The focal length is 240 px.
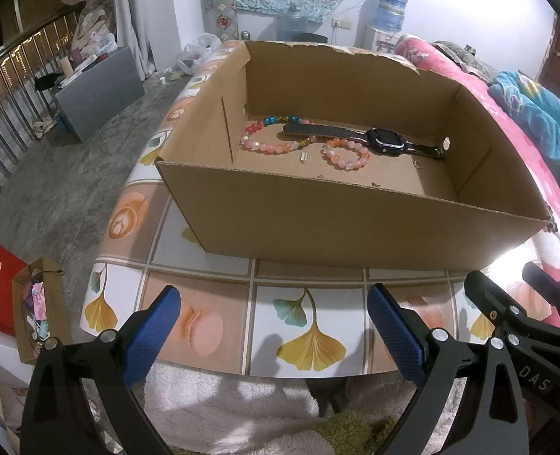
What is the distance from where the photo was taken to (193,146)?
14.0 cm

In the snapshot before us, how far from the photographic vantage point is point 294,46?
0.211 metres

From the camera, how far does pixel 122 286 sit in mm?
175

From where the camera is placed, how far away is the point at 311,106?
0.279m

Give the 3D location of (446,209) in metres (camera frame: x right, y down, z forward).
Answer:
(0.089, -0.009, 0.103)

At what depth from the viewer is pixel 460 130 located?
0.225m

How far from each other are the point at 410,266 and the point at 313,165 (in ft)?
0.486

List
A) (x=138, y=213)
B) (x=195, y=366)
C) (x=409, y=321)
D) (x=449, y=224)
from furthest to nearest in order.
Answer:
(x=138, y=213)
(x=195, y=366)
(x=449, y=224)
(x=409, y=321)

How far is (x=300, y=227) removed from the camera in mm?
141

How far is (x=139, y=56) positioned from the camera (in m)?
1.159

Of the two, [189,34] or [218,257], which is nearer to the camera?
[218,257]

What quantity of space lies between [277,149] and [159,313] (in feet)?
0.715

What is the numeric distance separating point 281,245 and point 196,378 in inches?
5.70

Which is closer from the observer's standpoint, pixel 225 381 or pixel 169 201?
pixel 225 381

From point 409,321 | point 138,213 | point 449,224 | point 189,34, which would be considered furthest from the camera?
point 189,34

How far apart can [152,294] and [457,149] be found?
394 mm

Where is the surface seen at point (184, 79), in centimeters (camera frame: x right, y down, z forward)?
(-66.7, -103.7, 130.2)

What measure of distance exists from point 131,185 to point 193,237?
0.375ft

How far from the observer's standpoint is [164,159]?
10.7 centimetres

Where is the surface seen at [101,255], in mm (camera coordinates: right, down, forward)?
(-186, 30, 191)

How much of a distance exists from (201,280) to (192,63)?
1741 mm

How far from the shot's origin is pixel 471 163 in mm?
212

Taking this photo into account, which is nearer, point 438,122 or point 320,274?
point 320,274
